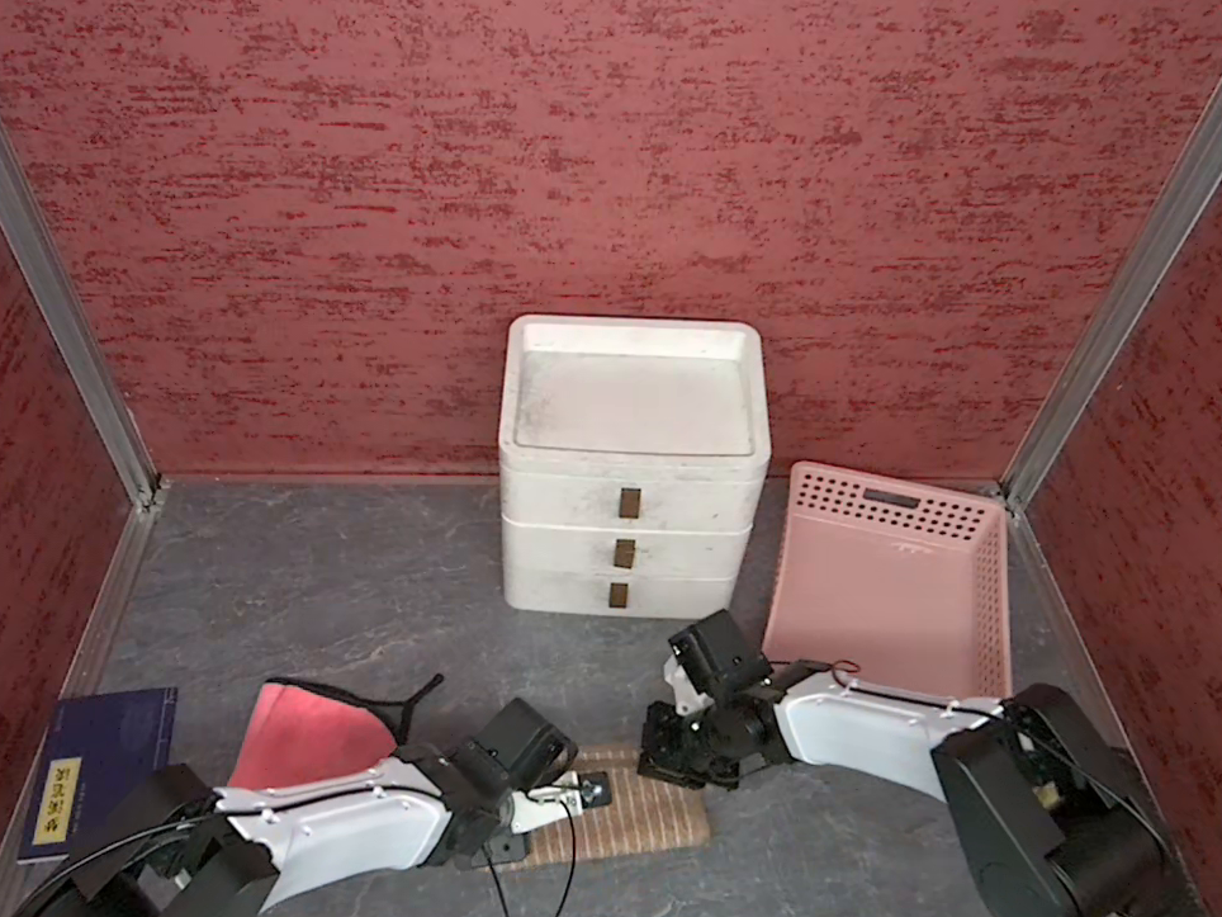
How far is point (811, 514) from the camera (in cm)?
117.6
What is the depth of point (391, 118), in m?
0.888
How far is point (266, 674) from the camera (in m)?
1.043
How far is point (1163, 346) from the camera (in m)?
1.004
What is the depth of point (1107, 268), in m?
1.027
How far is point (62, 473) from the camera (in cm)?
107.6
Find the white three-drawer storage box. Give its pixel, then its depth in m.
(635, 454), 0.916 m
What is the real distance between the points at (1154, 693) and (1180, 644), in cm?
7.1
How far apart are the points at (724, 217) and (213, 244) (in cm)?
55.3
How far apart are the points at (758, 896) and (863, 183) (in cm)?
72.5
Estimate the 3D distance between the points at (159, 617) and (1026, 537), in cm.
113.0
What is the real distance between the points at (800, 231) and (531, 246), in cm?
28.9
